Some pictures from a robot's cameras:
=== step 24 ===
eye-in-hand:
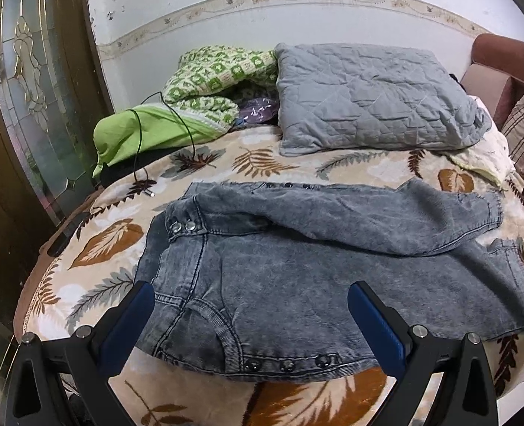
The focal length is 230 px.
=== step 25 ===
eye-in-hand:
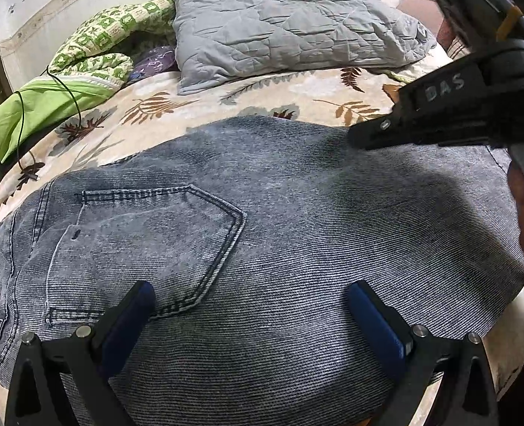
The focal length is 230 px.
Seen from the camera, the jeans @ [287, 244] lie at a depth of 12.2 centimetres.
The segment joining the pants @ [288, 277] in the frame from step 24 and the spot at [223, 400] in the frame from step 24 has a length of 15.1 centimetres.
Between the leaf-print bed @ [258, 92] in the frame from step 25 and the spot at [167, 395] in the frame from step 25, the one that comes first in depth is the spot at [167, 395] in the frame from step 25.
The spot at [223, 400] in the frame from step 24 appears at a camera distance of 16.0 centimetres.
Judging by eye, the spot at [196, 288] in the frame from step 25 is 10.3 centimetres from the camera.
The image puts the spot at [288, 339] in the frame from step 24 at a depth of 19.3 centimetres.
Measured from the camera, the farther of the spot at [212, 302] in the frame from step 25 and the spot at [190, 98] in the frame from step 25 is the spot at [190, 98] in the frame from step 25.
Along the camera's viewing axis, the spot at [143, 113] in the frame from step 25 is 33.4 centimetres out.
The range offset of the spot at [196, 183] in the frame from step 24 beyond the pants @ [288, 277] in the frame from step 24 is 20.9 centimetres.
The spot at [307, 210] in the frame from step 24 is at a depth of 28.9 centimetres.
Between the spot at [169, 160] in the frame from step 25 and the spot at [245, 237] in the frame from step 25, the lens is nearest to the spot at [245, 237] in the frame from step 25.
